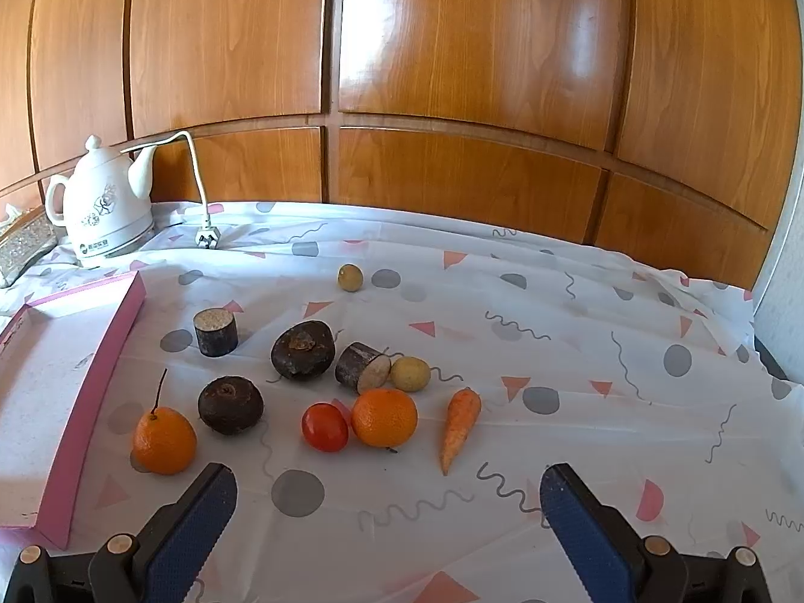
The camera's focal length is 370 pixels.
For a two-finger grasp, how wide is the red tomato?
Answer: 28 millimeters.
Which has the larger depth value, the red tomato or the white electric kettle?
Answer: The white electric kettle.
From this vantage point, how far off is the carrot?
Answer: 237 millimeters.
